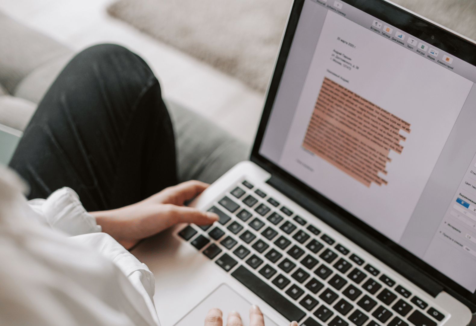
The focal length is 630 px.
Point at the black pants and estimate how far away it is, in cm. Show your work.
Location: (99, 133)
Endpoints: (45, 197), (145, 63)
Apparent size = sqrt((145 - 45)^2 + (197 - 63)^2) = 167 px
True size: about 20.9 cm
Distance from the camera = focal length * true size / apparent size = 630 * 20.9 / 167 = 78.8 cm
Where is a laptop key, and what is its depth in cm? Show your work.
Location: (268, 294)
Endpoints: (235, 270), (301, 319)
Apparent size = sqrt((301 - 235)^2 + (319 - 270)^2) = 82 px
True size: about 8.5 cm
Distance from the camera = focal length * true size / apparent size = 630 * 8.5 / 82 = 65.3 cm
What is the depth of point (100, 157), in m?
0.781
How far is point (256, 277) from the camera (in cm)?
67.3
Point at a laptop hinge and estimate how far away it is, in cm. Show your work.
Location: (358, 237)
Endpoints: (270, 178), (440, 291)
Apparent size = sqrt((440 - 270)^2 + (291 - 178)^2) = 204 px
True size: about 22.7 cm
Distance from the camera = focal length * true size / apparent size = 630 * 22.7 / 204 = 70.1 cm
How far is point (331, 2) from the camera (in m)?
0.633
